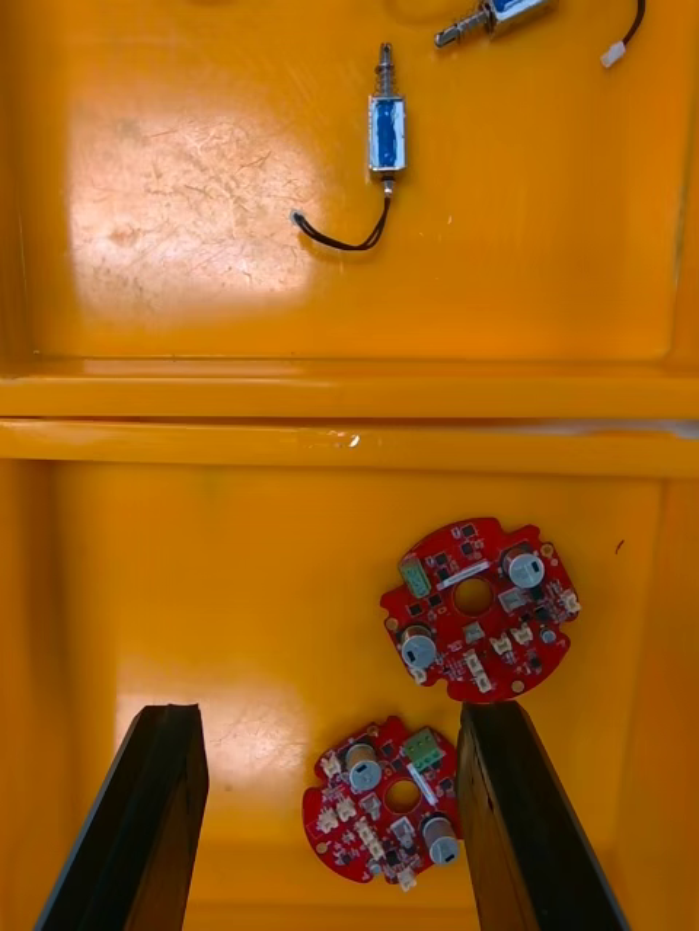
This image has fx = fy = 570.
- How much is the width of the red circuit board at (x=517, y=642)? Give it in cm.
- Just about 8.9 centimetres.
